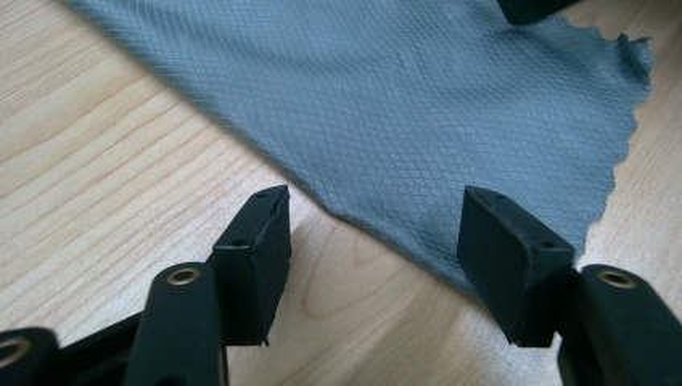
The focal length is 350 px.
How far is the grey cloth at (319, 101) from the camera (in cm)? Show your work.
Physical span ≈ 18.7 cm
Edges: (131, 50), (612, 181)
Span in pixels = sqrt((612 - 131)^2 + (181 - 50)^2) = 499 px
Distance from the camera = focal length * physical span / span in pixels = 350 * 18.7 / 499 = 13.1 cm
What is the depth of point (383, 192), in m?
0.117
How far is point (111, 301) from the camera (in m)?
0.102
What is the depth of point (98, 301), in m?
0.102
